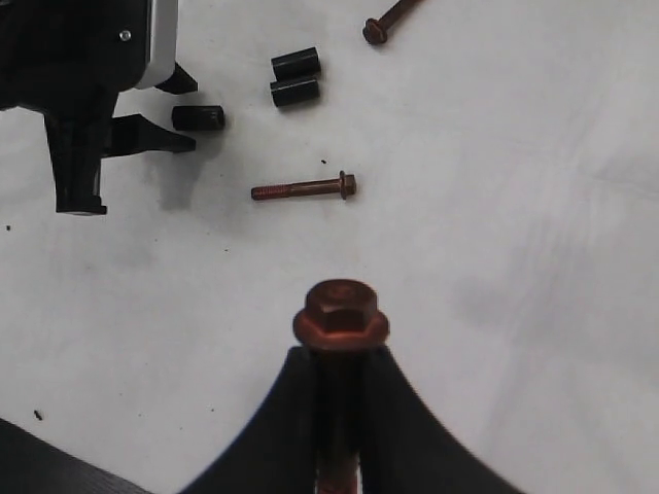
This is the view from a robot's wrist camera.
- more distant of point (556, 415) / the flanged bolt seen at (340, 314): point (556, 415)
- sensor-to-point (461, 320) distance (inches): 13.4
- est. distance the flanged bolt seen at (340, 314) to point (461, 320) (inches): 10.4
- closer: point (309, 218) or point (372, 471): point (372, 471)
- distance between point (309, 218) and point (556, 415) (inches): 8.1
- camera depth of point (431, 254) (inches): 13.9
